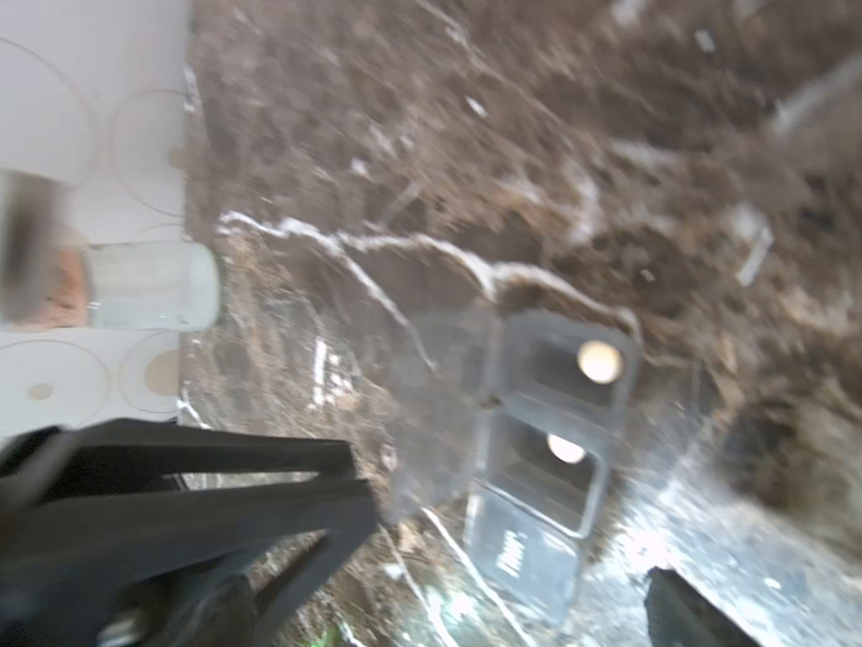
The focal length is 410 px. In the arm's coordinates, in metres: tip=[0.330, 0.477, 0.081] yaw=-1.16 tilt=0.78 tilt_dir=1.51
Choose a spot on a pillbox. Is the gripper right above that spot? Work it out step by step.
Pillbox: pixel (552, 440)
Where the gripper would land: (561, 507)
Offset right in the image ≈ -0.007 m
Offset up in the image ≈ 0.018 m
Image right, in the arm's axes = (cos(yaw), sin(yaw)) = (cos(-1.16), sin(-1.16)) = (0.399, -0.917)
Image up, in the arm's axes = (-sin(yaw), cos(yaw)) = (0.917, 0.399)
Move = offset right * image right + offset up * image up = -0.007 * (0.399, -0.917) + 0.018 * (0.917, 0.399) = (0.014, 0.014) m
New position = tip + move = (0.330, 0.477) + (0.014, 0.014) = (0.344, 0.491) m
Length of the move = sqrt(0.014^2 + 0.014^2) = 0.01980 m
Lined up (within 0.02 m)? 0.01980 < 0.02, so yes
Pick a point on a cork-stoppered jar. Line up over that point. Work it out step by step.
Cork-stoppered jar: pixel (143, 284)
Where the gripper would land: (561, 507)
Offset right in the image ≈ -0.291 m
Offset up in the image ≈ 0.070 m
Image right, in the arm's axes = (cos(yaw), sin(yaw)) = (cos(-1.16), sin(-1.16)) = (0.399, -0.917)
Image up, in the arm's axes = (-sin(yaw), cos(yaw)) = (0.917, 0.399)
Move = offset right * image right + offset up * image up = -0.291 * (0.399, -0.917) + 0.070 * (0.917, 0.399) = (-0.052, 0.295) m
New position = tip + move = (0.330, 0.477) + (-0.052, 0.295) = (0.278, 0.772) m
Length of the move = sqrt((-0.052)^2 + 0.295^2) = 0.300 m
Already lined up (within 0.02 m)? 0.300 >= 0.02, so no
